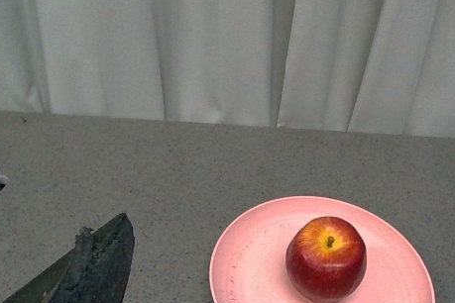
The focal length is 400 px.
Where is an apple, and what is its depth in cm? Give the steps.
Pixel: (327, 254)
Edges: (297, 289), (356, 230)
Span in the image = sqrt((356 - 297)^2 + (289 - 230)^2) = 83 px
Real span: about 8.2 cm
Distance from the camera = focal length * real span / span in the image = 400 * 8.2 / 83 = 39.5 cm
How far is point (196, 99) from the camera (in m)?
0.696
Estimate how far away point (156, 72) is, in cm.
66.2
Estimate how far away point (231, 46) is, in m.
0.624
